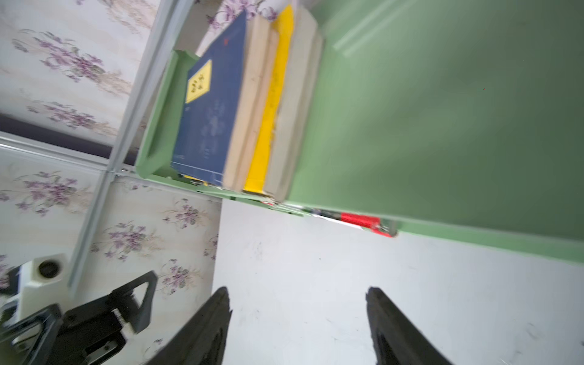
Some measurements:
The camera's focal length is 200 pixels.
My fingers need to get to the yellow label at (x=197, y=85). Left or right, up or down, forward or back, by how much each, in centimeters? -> I'd say 11.9 centimeters to the left, 7.4 centimeters up and 20.6 centimeters forward.
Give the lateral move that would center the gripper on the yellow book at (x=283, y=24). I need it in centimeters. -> Probably 1.1 centimeters to the left.
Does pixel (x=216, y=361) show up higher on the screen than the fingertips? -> No.
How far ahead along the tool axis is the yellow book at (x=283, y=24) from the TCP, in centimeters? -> 14.6 centimeters more.
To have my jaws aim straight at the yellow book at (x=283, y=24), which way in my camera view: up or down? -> I'd say up.
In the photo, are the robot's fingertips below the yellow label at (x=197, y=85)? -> Yes.
